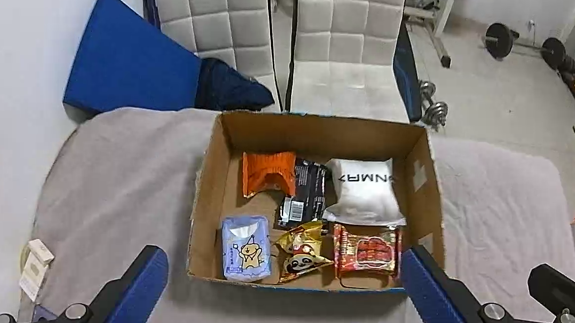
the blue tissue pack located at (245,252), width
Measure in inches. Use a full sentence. The breadth of the blue tissue pack located at (245,252) is about 2.8 inches.
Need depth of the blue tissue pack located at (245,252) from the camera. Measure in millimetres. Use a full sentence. In camera coordinates, the blue tissue pack located at (245,252) has a depth of 425 millimetres.
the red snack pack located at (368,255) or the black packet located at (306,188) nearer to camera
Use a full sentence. In this photo, of the red snack pack located at (368,255) and the black packet located at (306,188), the one closer to the camera is the red snack pack.
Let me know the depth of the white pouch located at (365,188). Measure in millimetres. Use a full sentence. Along the camera's viewing axis, the white pouch located at (365,188) is 439 millimetres out.
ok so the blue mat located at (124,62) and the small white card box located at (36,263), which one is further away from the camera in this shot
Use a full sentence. Between the small white card box located at (36,263) and the blue mat located at (124,62), the one that lies farther from the camera is the blue mat.
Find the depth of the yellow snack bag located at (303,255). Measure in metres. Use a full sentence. The camera is separated from the yellow snack bag located at (303,255) by 0.404 metres.
